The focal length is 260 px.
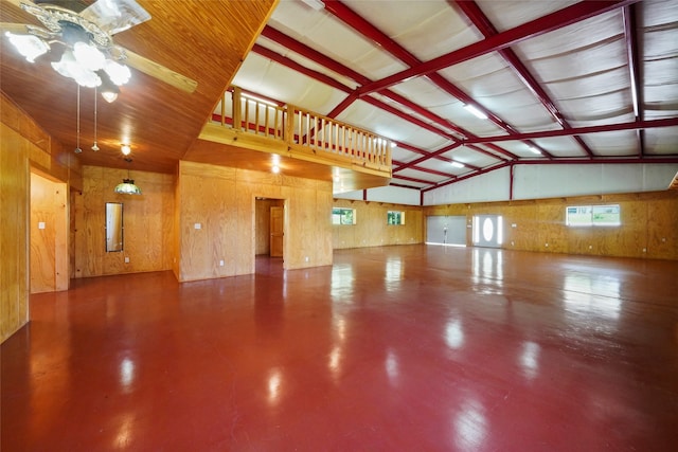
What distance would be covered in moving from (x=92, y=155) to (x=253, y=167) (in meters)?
2.98

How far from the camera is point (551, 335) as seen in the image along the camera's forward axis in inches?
120

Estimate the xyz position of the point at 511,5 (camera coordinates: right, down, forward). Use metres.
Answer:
(2.17, -2.78, 3.31)

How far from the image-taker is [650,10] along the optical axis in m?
3.20

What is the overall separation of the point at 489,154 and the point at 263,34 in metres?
10.4

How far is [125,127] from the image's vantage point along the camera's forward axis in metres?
3.66

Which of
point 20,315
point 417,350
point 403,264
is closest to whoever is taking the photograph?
point 417,350

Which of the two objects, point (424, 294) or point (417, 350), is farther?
point (424, 294)

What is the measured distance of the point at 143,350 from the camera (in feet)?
8.64

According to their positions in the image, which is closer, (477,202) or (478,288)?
(478,288)

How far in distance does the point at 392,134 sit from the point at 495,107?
2.95 metres

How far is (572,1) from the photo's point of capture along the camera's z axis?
319 centimetres

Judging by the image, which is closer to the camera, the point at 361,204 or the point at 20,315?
the point at 20,315

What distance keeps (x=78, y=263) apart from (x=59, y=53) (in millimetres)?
5852

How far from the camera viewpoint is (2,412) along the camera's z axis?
5.75 ft

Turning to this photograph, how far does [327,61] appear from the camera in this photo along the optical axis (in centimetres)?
466

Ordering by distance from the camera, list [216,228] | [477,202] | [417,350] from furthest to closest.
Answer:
[477,202] → [216,228] → [417,350]

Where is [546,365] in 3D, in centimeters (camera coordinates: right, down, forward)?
(188, 127, 238)

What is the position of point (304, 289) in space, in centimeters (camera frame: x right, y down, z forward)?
(-66, 122, 505)

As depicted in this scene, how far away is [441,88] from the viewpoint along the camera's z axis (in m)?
5.42

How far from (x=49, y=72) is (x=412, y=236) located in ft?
52.4

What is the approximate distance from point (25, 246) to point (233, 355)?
10.3 feet

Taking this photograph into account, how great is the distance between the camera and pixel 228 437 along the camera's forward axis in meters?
1.55
